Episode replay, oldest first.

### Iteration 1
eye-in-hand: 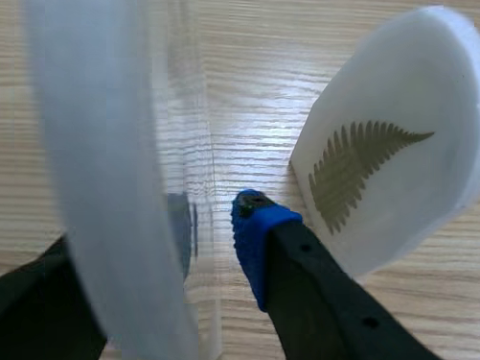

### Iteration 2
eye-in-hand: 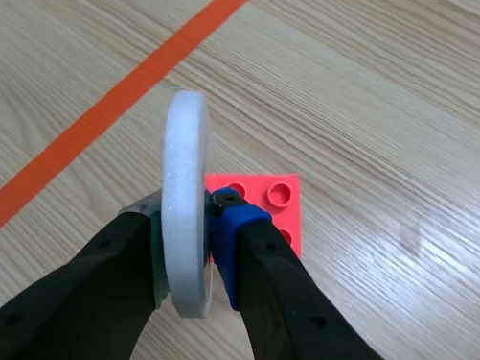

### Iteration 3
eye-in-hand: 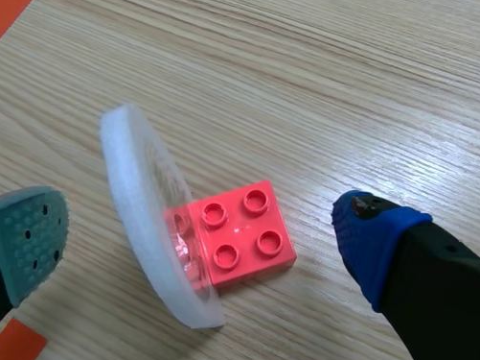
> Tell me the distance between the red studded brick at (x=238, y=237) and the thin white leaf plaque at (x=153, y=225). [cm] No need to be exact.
My estimate is 7 centimeters.
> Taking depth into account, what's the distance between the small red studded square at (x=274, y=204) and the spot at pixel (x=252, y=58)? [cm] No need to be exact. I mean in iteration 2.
About 14 centimeters.
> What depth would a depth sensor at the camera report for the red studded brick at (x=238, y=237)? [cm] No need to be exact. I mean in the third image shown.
14 centimeters from the camera.
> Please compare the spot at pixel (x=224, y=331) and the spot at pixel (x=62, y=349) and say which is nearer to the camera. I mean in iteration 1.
Should be the spot at pixel (x=62, y=349).
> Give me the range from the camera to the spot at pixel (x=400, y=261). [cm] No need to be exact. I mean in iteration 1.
About 17 centimeters.
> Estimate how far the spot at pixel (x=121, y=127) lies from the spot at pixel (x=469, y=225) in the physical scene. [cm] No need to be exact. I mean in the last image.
approx 15 centimeters
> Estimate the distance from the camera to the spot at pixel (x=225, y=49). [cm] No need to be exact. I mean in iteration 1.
Close to 21 centimeters.
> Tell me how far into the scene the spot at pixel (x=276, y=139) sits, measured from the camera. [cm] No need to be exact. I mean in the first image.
It's 19 centimeters away.
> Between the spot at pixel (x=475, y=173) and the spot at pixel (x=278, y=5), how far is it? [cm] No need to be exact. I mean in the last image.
Close to 13 centimeters.
